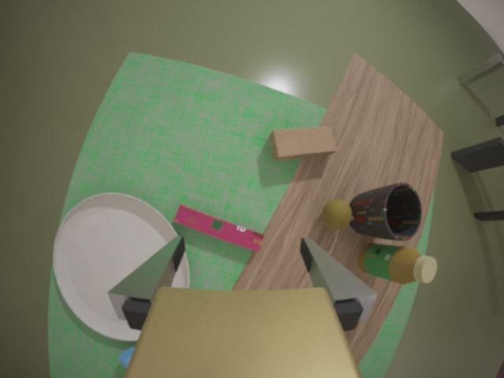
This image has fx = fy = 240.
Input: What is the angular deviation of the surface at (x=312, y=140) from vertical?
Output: 90 deg
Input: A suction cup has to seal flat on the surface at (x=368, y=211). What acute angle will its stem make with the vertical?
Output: 88 deg
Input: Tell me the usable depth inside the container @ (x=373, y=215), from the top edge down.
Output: 0.078 m
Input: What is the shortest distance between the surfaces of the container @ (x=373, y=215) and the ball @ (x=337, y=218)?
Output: 0.008 m
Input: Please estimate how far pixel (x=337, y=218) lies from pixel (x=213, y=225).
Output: 0.148 m
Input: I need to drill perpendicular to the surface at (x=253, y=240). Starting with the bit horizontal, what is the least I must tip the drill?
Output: 90 deg
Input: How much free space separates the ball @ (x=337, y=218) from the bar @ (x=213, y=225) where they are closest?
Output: 0.077 m
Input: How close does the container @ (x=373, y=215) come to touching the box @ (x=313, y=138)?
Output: 0.068 m
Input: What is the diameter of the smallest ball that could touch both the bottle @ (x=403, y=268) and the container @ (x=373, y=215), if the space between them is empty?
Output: 0.010 m
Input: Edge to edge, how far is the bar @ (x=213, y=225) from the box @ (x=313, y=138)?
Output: 0.092 m
